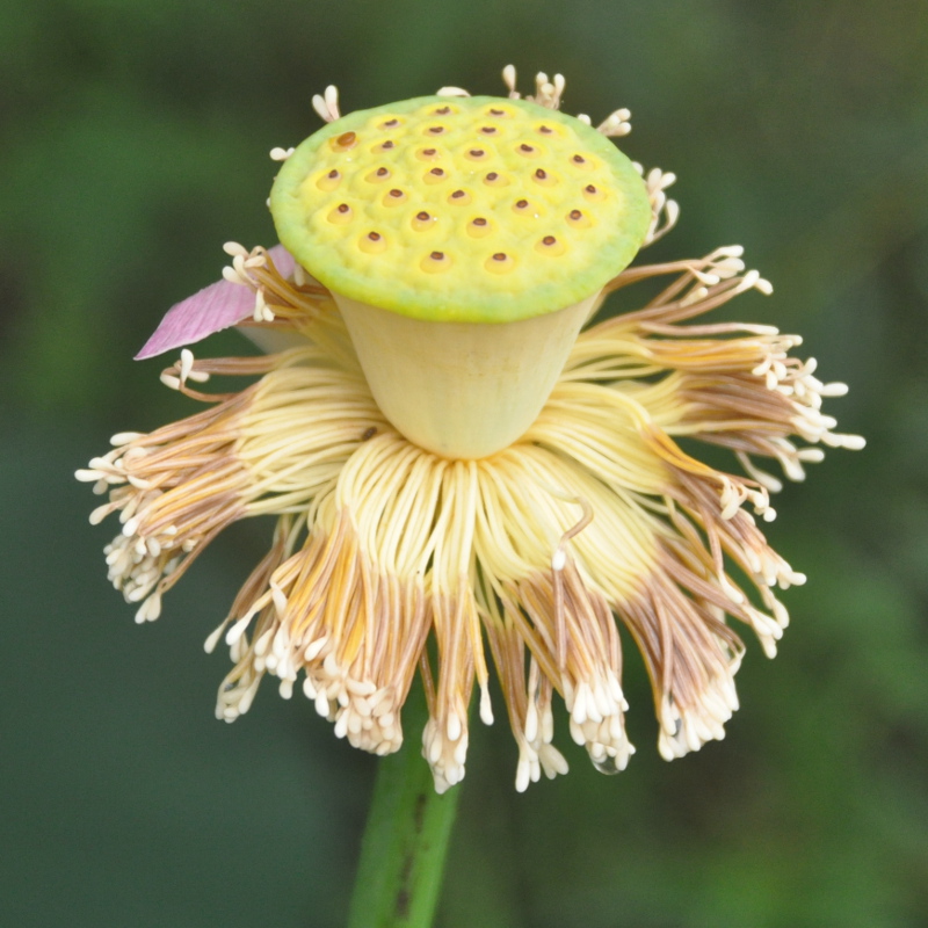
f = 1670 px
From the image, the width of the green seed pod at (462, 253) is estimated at 1.6 in.
